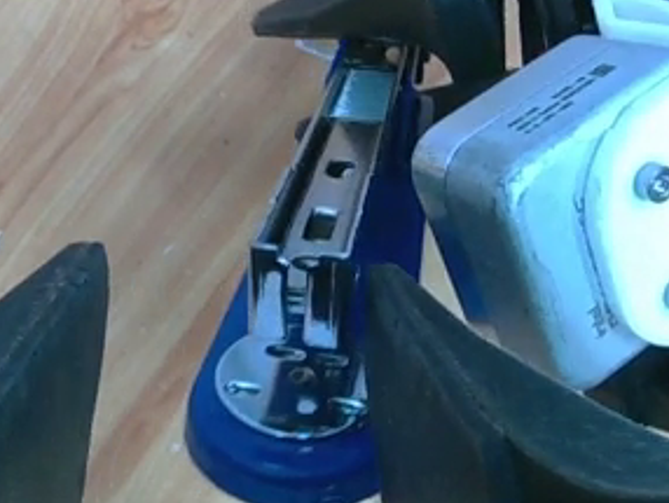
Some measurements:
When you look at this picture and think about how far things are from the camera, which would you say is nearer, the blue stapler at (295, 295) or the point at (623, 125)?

point at (623, 125)

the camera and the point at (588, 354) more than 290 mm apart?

nope

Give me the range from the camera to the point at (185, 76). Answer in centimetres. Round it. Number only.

37

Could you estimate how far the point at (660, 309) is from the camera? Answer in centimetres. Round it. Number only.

14

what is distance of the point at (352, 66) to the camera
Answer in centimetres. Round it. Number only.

22

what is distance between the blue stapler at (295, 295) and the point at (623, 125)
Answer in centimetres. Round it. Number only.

6

